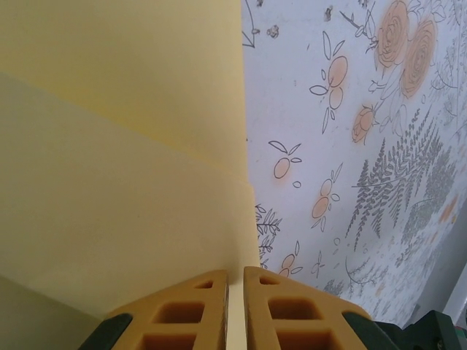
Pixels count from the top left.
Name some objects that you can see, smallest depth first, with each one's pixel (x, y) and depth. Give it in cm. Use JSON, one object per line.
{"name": "yellow paper sheet", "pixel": [98, 216], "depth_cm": 6.1}
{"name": "yellow paper sheet", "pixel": [170, 72], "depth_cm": 6.2}

